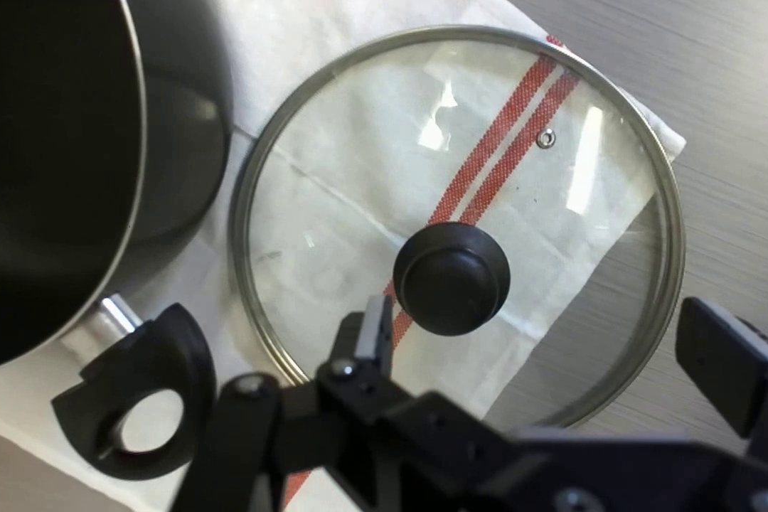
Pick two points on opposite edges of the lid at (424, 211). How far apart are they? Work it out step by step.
Actual span: about 25.2 cm
Edge pixels: (242, 171), (682, 269)
Span in the image = sqrt((682 - 242)^2 + (269 - 171)^2) = 451 px
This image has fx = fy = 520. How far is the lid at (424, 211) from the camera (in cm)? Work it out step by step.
Depth = focal length * actual span / span in the image = 520 * 25.2 / 451 = 29.1 cm
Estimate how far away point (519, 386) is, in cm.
32.0
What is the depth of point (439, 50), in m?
0.27
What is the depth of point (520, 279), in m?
0.30
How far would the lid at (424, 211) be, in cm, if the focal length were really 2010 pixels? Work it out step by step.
Depth = focal length * actual span / span in the image = 2010 * 25.2 / 451 = 112.3 cm
